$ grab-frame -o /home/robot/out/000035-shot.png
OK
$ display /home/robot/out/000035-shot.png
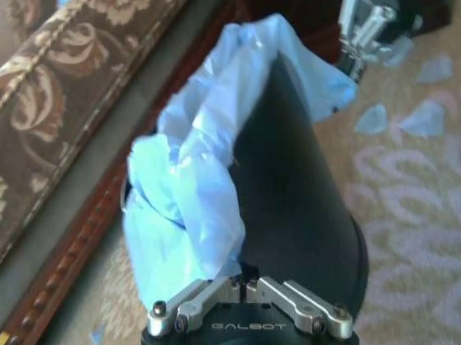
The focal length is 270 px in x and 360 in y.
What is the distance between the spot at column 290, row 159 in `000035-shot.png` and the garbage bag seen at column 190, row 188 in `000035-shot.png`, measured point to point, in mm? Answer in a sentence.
The 3D distance between the spot at column 290, row 159 in `000035-shot.png` and the garbage bag seen at column 190, row 188 in `000035-shot.png` comes to 121 mm.
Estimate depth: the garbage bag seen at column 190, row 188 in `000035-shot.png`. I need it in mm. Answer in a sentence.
The distance from the camera to the garbage bag seen at column 190, row 188 in `000035-shot.png` is 177 mm.
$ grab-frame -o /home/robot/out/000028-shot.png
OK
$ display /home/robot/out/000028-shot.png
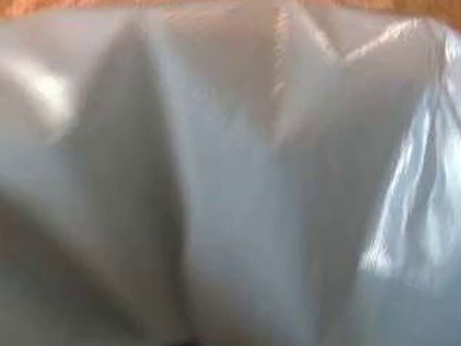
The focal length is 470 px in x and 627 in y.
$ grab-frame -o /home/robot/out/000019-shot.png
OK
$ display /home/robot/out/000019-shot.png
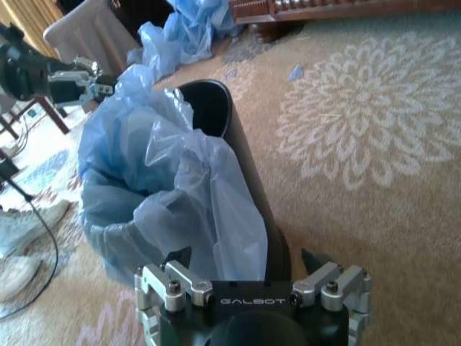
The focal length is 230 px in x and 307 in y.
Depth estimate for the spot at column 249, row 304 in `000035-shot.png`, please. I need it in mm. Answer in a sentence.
From the lens, the spot at column 249, row 304 in `000035-shot.png` is about 141 mm away.
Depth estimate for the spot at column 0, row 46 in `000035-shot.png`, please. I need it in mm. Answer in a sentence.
The distance between the lens and the spot at column 0, row 46 in `000035-shot.png` is 1365 mm.
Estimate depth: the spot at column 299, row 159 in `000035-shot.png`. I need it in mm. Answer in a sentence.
The distance between the lens and the spot at column 299, row 159 in `000035-shot.png` is 271 mm.
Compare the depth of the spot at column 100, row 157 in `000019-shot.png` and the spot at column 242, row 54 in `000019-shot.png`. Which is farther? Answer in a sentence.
Of the two, the spot at column 100, row 157 in `000019-shot.png` and the spot at column 242, row 54 in `000019-shot.png`, the farther is the spot at column 242, row 54 in `000019-shot.png`.
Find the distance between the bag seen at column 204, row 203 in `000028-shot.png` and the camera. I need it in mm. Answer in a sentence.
From the look of it, the bag seen at column 204, row 203 in `000028-shot.png` is 112 mm from the camera.
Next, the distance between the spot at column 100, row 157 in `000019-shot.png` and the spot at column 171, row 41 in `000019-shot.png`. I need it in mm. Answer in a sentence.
As the crow flies, the spot at column 100, row 157 in `000019-shot.png` to the spot at column 171, row 41 in `000019-shot.png` is 1097 mm.
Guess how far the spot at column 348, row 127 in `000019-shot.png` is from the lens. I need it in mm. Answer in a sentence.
The spot at column 348, row 127 in `000019-shot.png` has a depth from the camera of 546 mm.
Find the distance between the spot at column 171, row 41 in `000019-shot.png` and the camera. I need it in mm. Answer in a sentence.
The estimated depth of the spot at column 171, row 41 in `000019-shot.png` from the camera is 1254 mm.
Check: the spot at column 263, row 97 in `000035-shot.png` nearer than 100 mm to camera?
No
